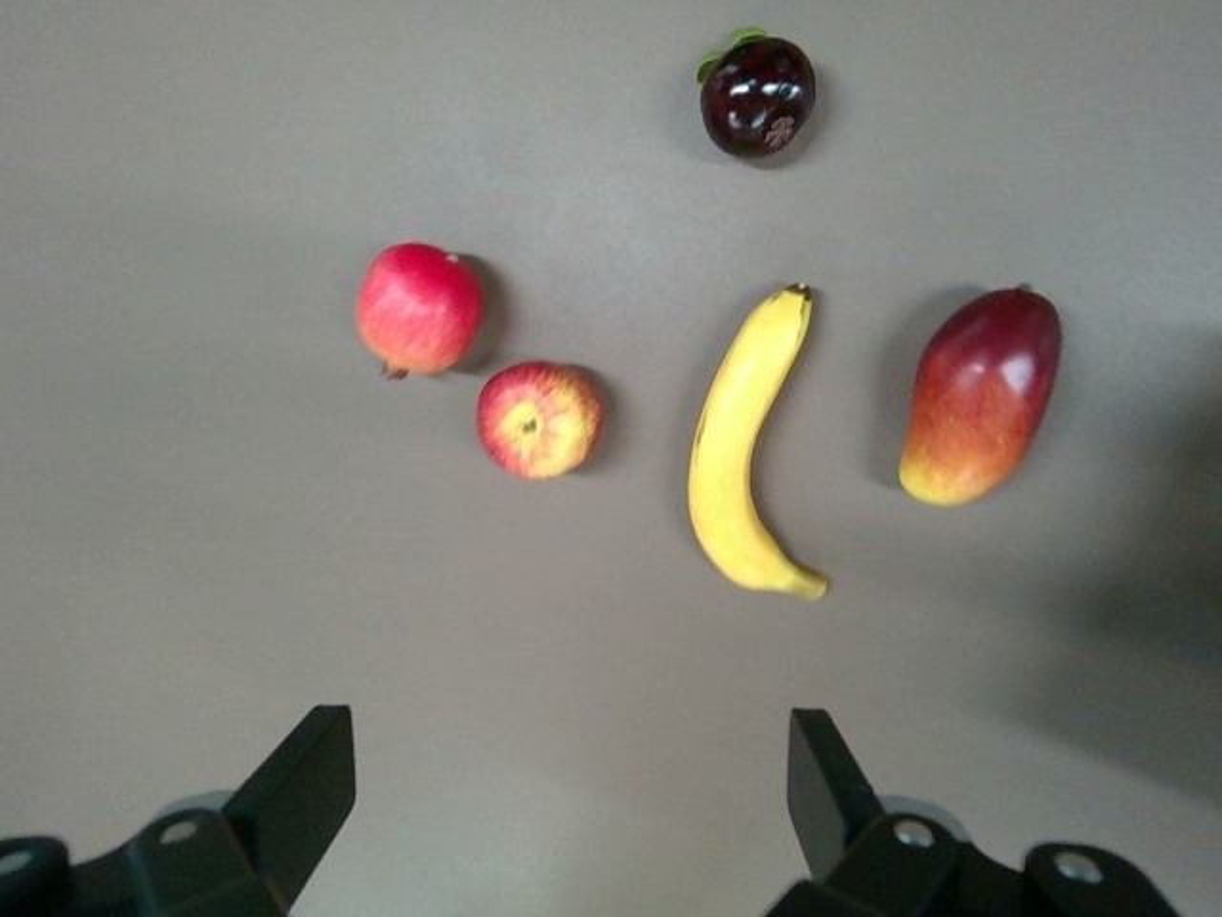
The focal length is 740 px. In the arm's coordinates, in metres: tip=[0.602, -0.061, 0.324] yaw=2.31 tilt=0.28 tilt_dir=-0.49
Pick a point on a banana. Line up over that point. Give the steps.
Banana: pixel (732, 533)
Going straight down, the gripper lands at: (727, 482)
Offset right in the picture ≈ 0.002 m
Offset up in the picture ≈ -0.032 m
Picture right, in the arm's axes = (cos(yaw), sin(yaw)) = (cos(2.31), sin(2.31)) = (-0.674, 0.739)
Picture up, in the arm's axes = (-sin(yaw), cos(yaw)) = (-0.739, -0.674)
Move = offset right × picture right + offset up × picture up = 0.002 × (-0.674, 0.739) + (-0.032) × (-0.739, -0.674) = (0.022, 0.023) m
Target = tip + move = (0.602, -0.061) + (0.022, 0.023) = (0.624, -0.038) m
Length of the move = √(0.022² + 0.023²) = 0.032 m
Already lined up (within 0.02 m)? 0.032 ≥ 0.02, so no
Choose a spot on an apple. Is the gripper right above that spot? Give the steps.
Apple: pixel (541, 409)
Going straight down, the gripper lands at: (727, 482)
Offset right in the picture ≈ -0.106 m
Offset up in the picture ≈ 0.047 m
Picture right, in the arm's axes = (cos(yaw), sin(yaw)) = (cos(2.31), sin(2.31)) = (-0.674, 0.739)
Picture up, in the arm's axes = (-sin(yaw), cos(yaw)) = (-0.739, -0.674)
Move = offset right × picture right + offset up × picture up = -0.106 × (-0.674, 0.739) + 0.047 × (-0.739, -0.674) = (0.037, -0.110) m
Target = tip + move = (0.602, -0.061) + (0.037, -0.110) = (0.639, -0.171) m
Length of the move = √(0.037² + (-0.110)²) = 0.116 m
Lined up (within 0.02 m)? 0.116 ≥ 0.02, so no
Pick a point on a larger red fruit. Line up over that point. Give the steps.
Larger red fruit: pixel (986, 373)
Going straight down, the gripper lands at: (727, 482)
Offset right in the picture ≈ 0.134 m
Offset up in the picture ≈ 0.066 m
Picture right, in the arm's axes = (cos(yaw), sin(yaw)) = (cos(2.31), sin(2.31)) = (-0.674, 0.739)
Picture up, in the arm's axes = (-sin(yaw), cos(yaw)) = (-0.739, -0.674)
Move = offset right × picture right + offset up × picture up = 0.134 × (-0.674, 0.739) + 0.066 × (-0.739, -0.674) = (-0.139, 0.055) m
Target = tip + move = (0.602, -0.061) + (-0.139, 0.055) = (0.463, -0.006) m
Length of the move = √((-0.139)² + 0.055²) = 0.149 m
Already lined up (within 0.02 m)? 0.149 ≥ 0.02, so no
